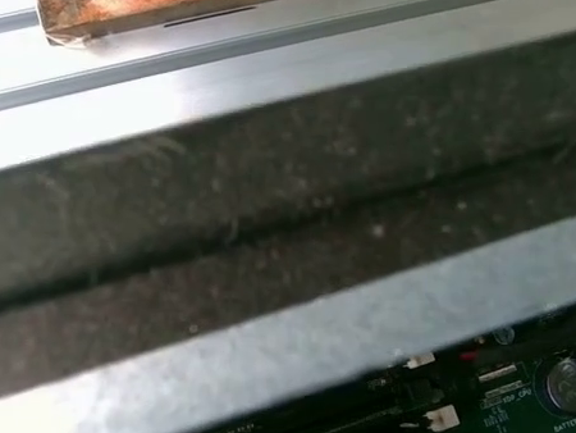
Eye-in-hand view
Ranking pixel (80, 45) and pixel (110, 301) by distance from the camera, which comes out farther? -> pixel (80, 45)
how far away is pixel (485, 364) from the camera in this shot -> 18.2 centimetres
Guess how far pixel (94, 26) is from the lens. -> 22.5 centimetres
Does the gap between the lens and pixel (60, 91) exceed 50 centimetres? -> no
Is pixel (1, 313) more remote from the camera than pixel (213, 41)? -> no
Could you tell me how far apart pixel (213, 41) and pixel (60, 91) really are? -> 7.1 centimetres
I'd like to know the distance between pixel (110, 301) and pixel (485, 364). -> 18.0 centimetres
